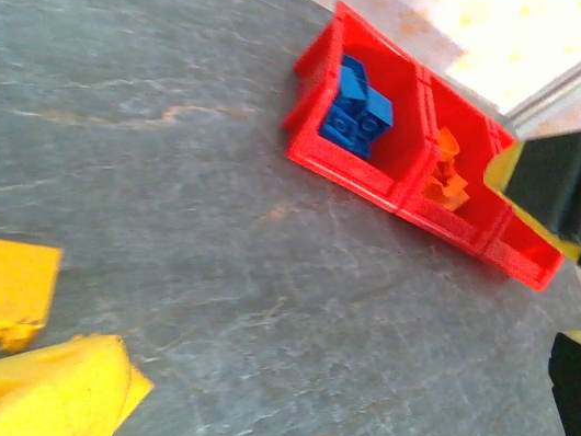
the yellow lego near column 21, row 271 offset from gripper (L/R) = Left: 5.7 inches
gripper advance to level with the yellow lego near column 21, row 271 = 3.6 inches
